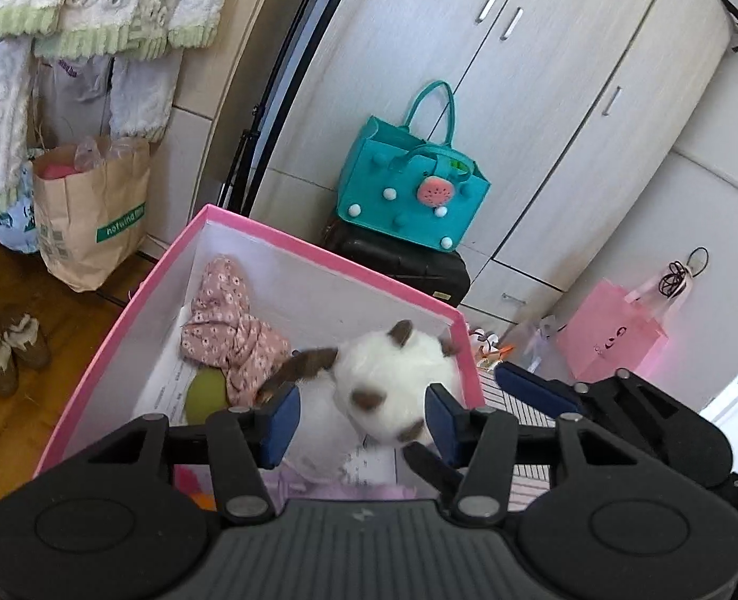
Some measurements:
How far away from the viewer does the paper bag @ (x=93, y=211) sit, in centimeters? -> 72.4 cm
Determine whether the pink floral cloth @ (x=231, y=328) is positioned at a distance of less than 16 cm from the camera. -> no
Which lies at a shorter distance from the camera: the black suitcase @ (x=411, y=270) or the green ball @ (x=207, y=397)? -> the green ball
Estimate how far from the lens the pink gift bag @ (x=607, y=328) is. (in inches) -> 37.4 in
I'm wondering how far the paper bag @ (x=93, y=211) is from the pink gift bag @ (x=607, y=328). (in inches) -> 52.5 in
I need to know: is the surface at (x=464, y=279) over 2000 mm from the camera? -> no
